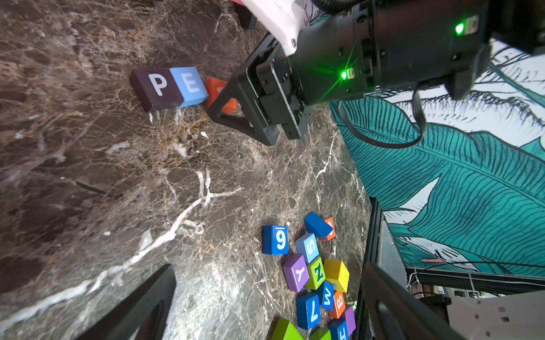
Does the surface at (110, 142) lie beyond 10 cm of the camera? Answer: Yes.
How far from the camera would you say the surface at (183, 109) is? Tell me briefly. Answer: Roughly 18.7 cm.
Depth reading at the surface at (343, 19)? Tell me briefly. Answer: Roughly 11.3 cm.
